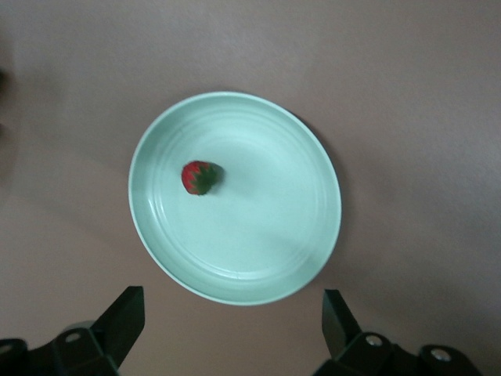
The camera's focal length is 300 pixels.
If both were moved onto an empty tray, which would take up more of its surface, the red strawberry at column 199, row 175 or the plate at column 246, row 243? the plate
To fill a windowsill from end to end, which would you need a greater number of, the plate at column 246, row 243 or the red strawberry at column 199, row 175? the red strawberry
